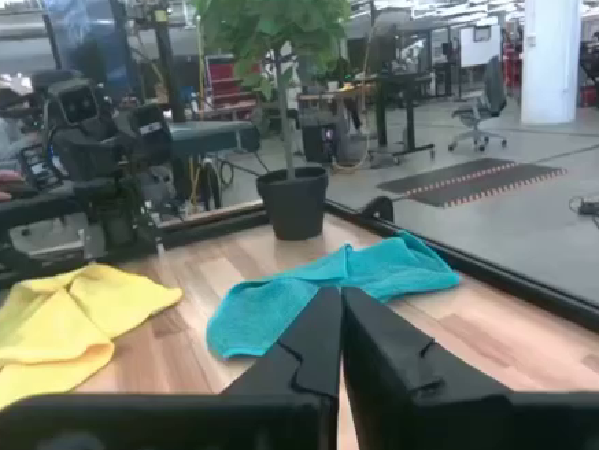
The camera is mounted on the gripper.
From where the picture was taken, the teal towel at pixel (x=281, y=303) is about 19 inches away.
The camera sees pixel (x=468, y=316) at a depth of 18 inches.
In camera coordinates, pixel (x=354, y=235) has a depth of 28 inches.
In this image, the depth of pixel (x=387, y=235) is roughly 27 inches.
The camera depth at pixel (x=372, y=144) is 207 inches.
Of pixel (x=580, y=258) and pixel (x=564, y=73), the shallower in depth is pixel (x=580, y=258).
